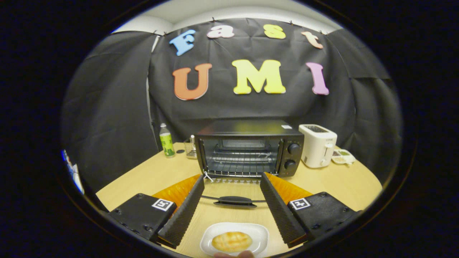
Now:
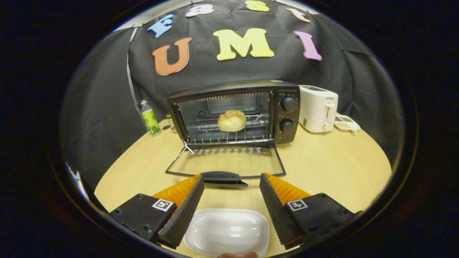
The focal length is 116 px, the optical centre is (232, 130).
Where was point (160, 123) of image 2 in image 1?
[174, 146]
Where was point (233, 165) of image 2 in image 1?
[245, 192]
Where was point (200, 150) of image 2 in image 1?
[218, 179]
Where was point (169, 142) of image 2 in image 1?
[185, 167]
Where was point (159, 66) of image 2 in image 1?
[179, 89]
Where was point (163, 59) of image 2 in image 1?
[183, 82]
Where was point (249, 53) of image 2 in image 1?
[263, 88]
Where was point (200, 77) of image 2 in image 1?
[217, 109]
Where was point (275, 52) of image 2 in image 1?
[286, 88]
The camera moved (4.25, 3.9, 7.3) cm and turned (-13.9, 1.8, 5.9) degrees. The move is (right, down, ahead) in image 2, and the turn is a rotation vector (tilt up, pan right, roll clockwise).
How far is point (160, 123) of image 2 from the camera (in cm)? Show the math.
Match in image 1: (174, 146)
Lens distortion: too large to triangulate
Depth by eye: about 63.6 cm
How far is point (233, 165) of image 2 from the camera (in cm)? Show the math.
Match in image 1: (245, 192)
Lens distortion: too large to triangulate
Depth by eye: about 27.9 cm
